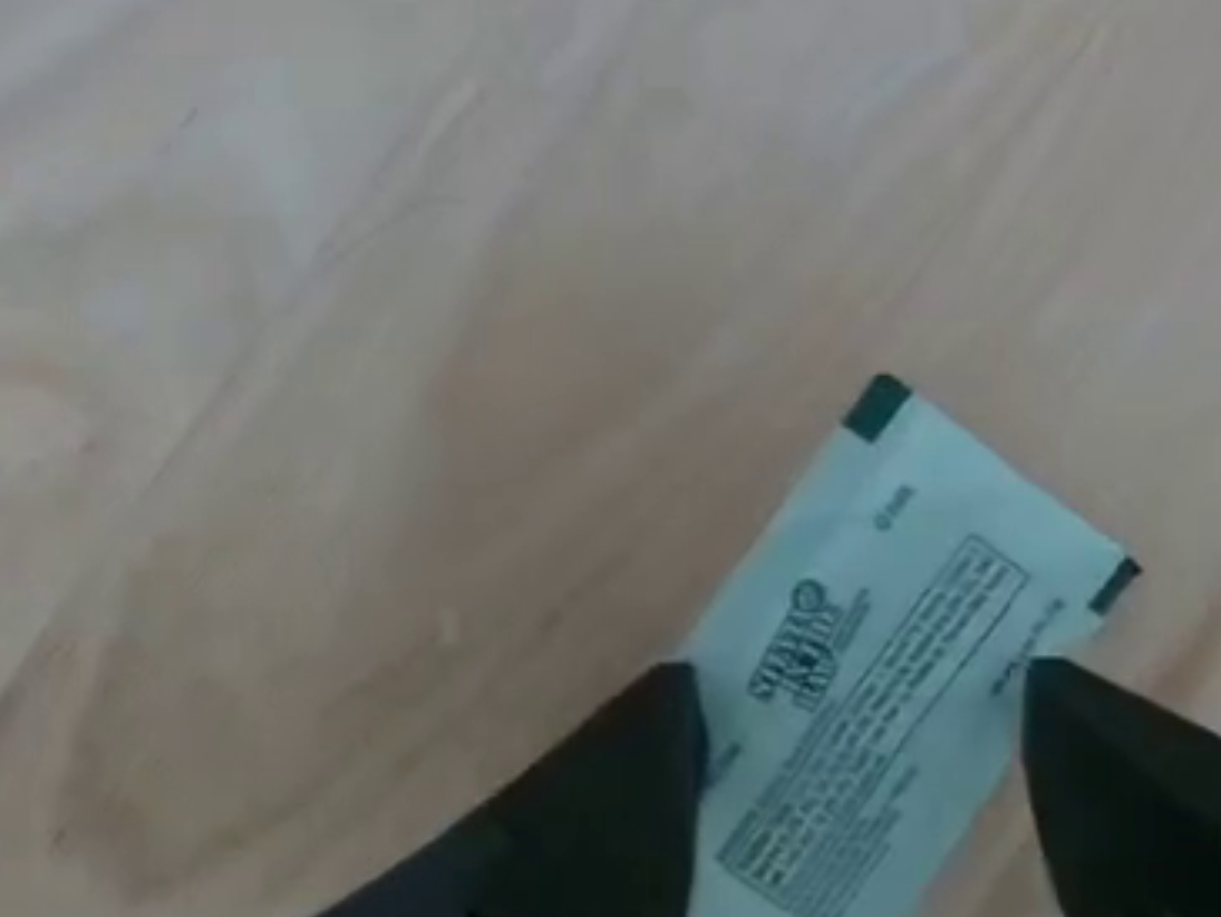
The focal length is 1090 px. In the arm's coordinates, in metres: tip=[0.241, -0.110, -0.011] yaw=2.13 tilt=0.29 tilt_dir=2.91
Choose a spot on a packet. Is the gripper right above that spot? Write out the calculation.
Packet: pixel (811, 697)
Going straight down, the gripper lands at: (851, 697)
Gap right in the picture ≈ -0.006 m
Gap up in the picture ≈ 0.003 m
Picture right, in the arm's axes = (cos(yaw), sin(yaw)) = (cos(2.13), sin(2.13)) = (-0.531, 0.848)
Picture up, in the arm's axes = (-sin(yaw), cos(yaw)) = (-0.848, -0.531)
Move = gap right * picture right + gap up * picture up = -0.006 * (-0.531, 0.848) + 0.003 * (-0.848, -0.531) = (0.001, -0.007) m
Goal = tip + move = (0.241, -0.110) + (0.001, -0.007) = (0.242, -0.117) m
Distance to move = sqrt(0.001^2 + (-0.007)^2) = 0.007 m
Lined up (within 0.02 m)? 0.007 < 0.02, so yes
